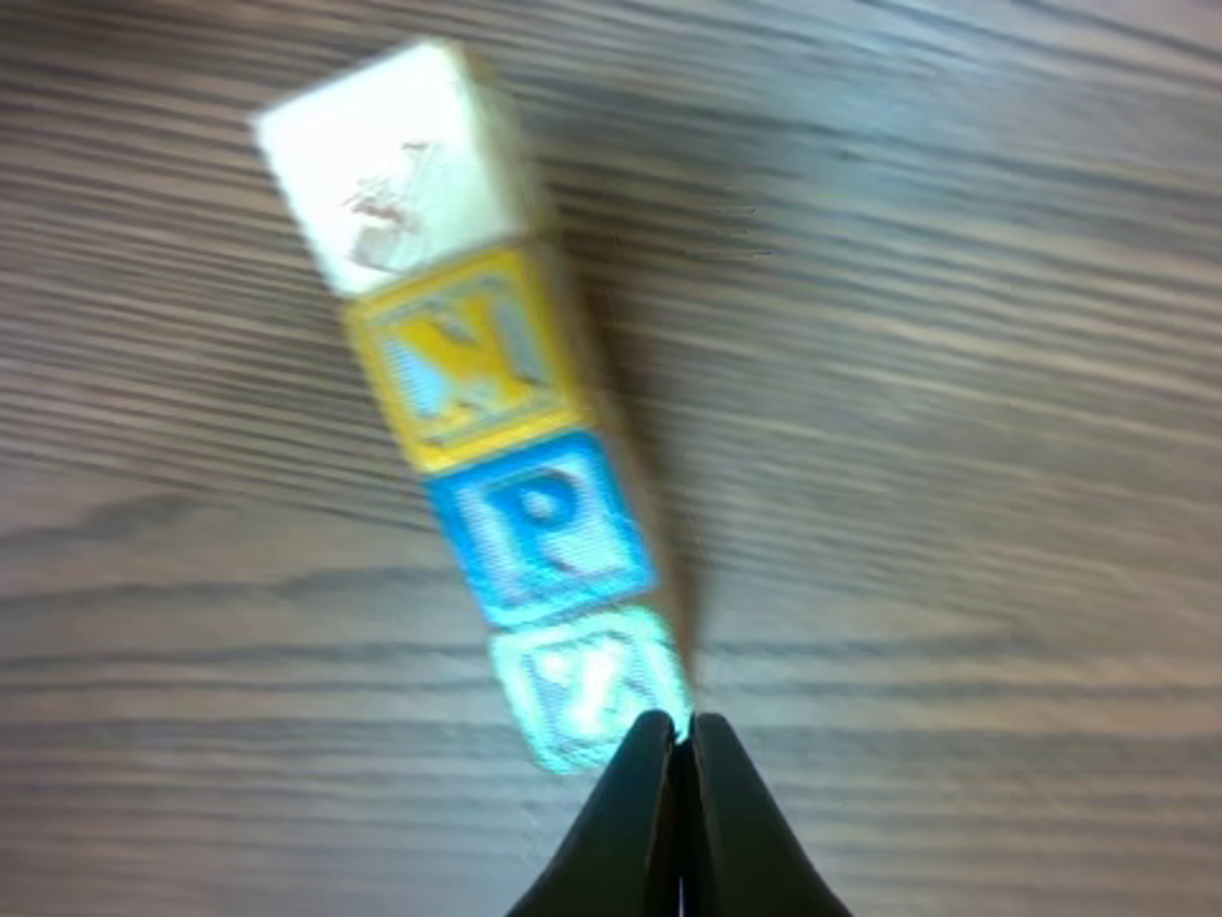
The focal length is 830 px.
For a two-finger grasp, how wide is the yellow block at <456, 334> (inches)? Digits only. 1.2
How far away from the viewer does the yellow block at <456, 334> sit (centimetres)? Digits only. 12.8
